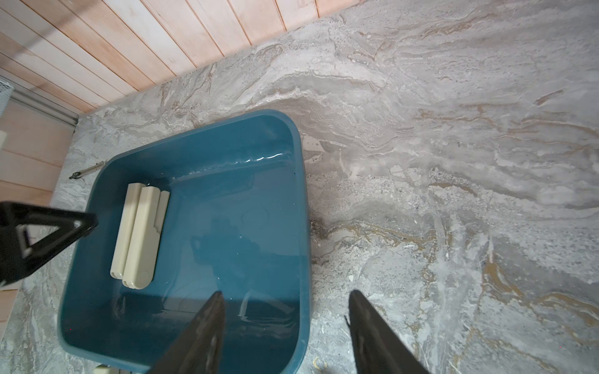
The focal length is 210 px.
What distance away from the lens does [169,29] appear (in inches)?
15.44

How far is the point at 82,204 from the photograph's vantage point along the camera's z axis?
466 millimetres

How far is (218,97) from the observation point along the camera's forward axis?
0.40 meters

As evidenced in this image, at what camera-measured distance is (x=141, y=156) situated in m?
0.33

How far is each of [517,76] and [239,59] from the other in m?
0.40

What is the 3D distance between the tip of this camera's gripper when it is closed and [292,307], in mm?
159

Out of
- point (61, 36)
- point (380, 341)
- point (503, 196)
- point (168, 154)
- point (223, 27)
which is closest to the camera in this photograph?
point (380, 341)

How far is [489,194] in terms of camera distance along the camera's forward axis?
197mm

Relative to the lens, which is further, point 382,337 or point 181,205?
point 181,205

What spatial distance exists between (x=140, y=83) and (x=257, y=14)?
1.117 feet

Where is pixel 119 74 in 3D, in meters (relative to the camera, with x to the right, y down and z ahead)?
(-0.395, -0.241, 0.488)

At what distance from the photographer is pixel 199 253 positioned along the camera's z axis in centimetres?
30.4

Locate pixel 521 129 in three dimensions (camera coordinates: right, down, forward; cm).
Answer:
(22.4, -4.9, 20.1)

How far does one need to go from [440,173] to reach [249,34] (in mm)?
381

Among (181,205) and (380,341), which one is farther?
(181,205)

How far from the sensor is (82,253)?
0.30 meters

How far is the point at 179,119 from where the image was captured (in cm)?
42.7

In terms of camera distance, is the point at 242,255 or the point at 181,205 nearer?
the point at 242,255

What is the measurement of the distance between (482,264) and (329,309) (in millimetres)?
147

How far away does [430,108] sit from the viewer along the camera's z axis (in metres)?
0.24

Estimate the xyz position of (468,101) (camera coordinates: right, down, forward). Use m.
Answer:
(0.194, -0.083, 0.225)

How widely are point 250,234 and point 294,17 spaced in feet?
1.13

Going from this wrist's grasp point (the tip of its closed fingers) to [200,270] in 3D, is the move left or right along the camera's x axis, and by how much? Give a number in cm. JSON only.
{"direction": "left", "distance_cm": 12.5}

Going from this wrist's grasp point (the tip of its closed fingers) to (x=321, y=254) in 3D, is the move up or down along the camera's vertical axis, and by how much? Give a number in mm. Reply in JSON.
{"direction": "down", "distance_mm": 24}

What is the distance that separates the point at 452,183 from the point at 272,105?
256 mm

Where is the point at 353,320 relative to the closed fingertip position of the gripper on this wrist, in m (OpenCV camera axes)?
(0.027, 0.003, -0.007)

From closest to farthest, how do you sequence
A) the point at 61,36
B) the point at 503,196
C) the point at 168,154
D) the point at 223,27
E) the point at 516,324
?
the point at 516,324
the point at 503,196
the point at 168,154
the point at 223,27
the point at 61,36
